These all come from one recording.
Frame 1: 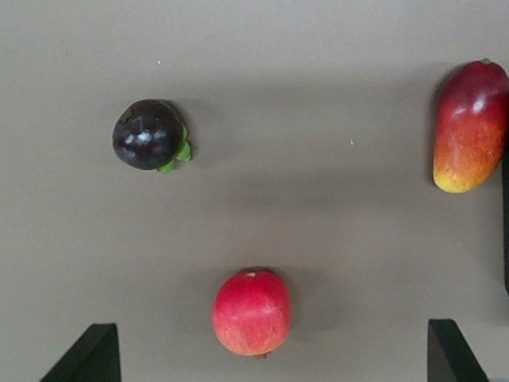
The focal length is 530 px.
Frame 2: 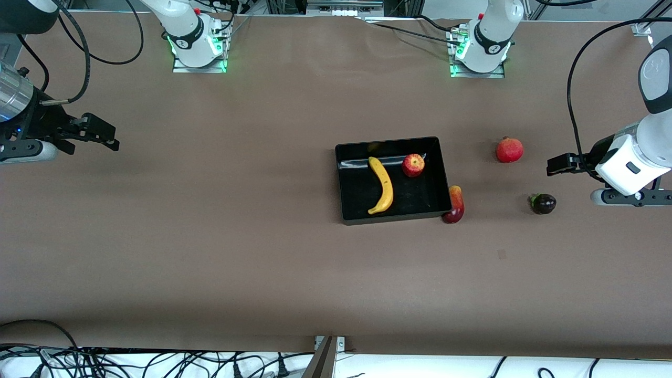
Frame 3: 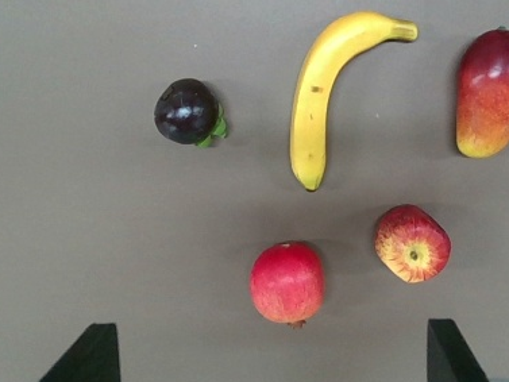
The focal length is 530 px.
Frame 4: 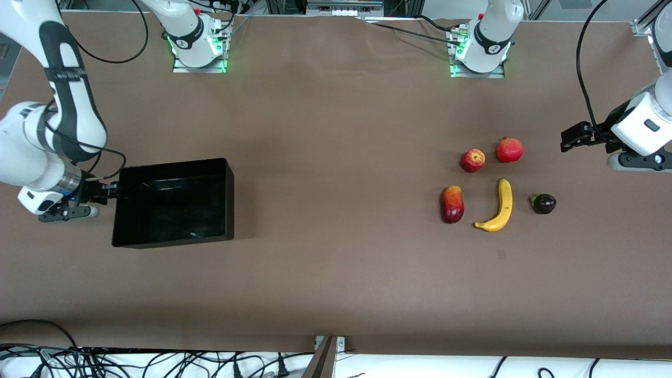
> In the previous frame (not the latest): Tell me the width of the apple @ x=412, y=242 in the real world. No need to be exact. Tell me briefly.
My estimate is 7 cm.
